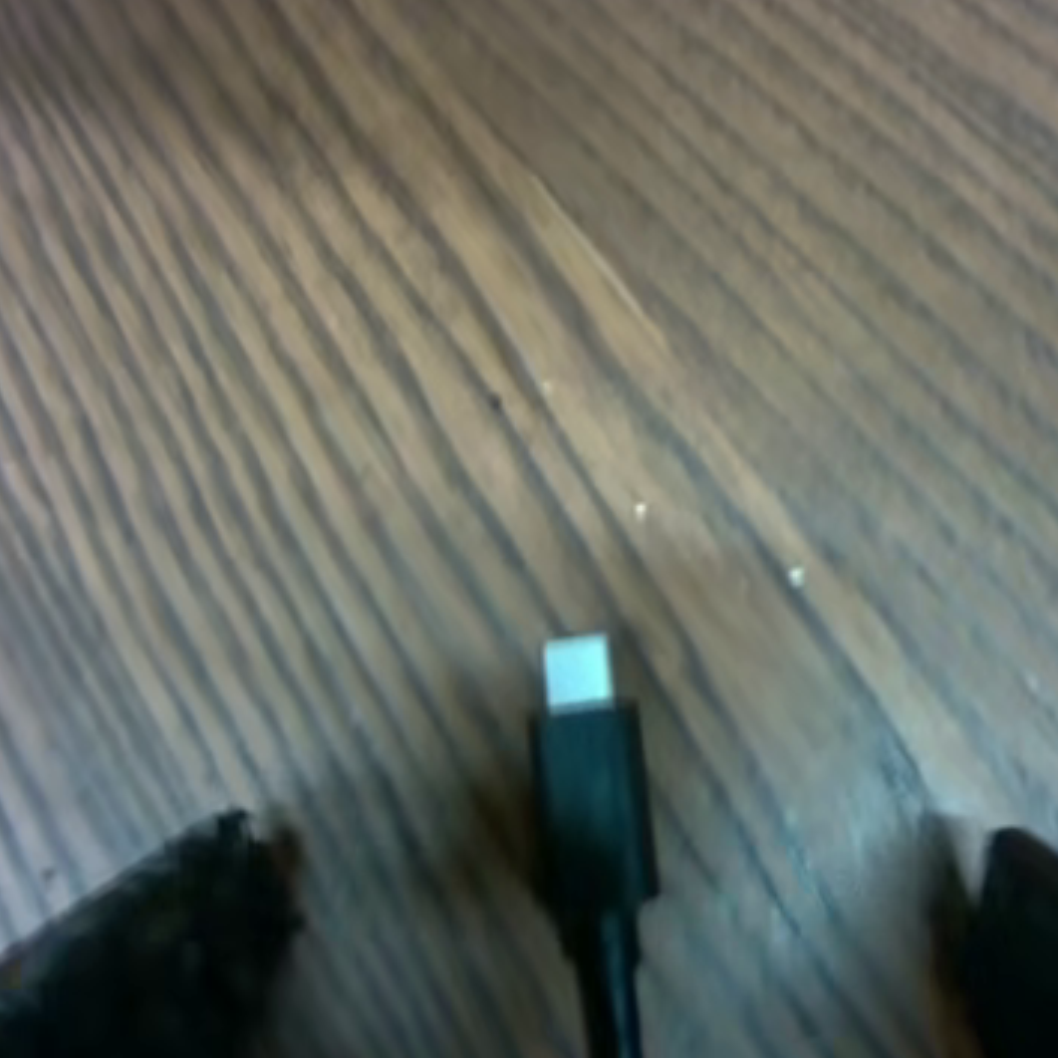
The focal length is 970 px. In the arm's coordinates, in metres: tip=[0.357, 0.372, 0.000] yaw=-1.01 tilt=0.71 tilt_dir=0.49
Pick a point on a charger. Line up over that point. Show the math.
Charger: pixel (593, 808)
Where the gripper would land: (630, 873)
Offset right in the picture ≈ -0.003 m
Offset up in the picture ≈ 0.006 m
Picture right, in the arm's axes = (cos(yaw), sin(yaw)) = (cos(-1.01), sin(-1.01)) = (0.532, -0.847)
Picture up, in the arm's axes = (-sin(yaw), cos(yaw)) = (0.847, 0.532)
Move = offset right * picture right + offset up * picture up = -0.003 * (0.532, -0.847) + 0.006 * (0.847, 0.532) = (0.003, 0.006) m
Target = tip + move = (0.357, 0.372) + (0.003, 0.006) = (0.360, 0.378) m
Length of the move = sqrt(0.003^2 + 0.006^2) = 0.007 m
Lined up before moving (within 0.02 m)? 0.007 < 0.02, so yes
